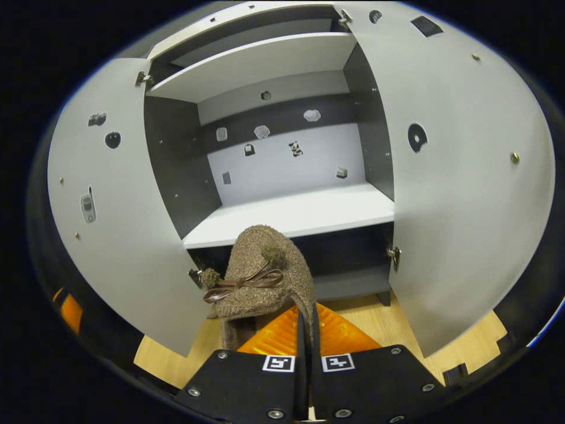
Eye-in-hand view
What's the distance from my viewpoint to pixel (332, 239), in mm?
602 mm
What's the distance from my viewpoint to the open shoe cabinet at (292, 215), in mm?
413 mm
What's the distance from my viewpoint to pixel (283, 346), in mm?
78 mm
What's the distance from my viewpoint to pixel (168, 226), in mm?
366 mm
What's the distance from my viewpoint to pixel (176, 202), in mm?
419 mm
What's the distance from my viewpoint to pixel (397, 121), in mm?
202 mm
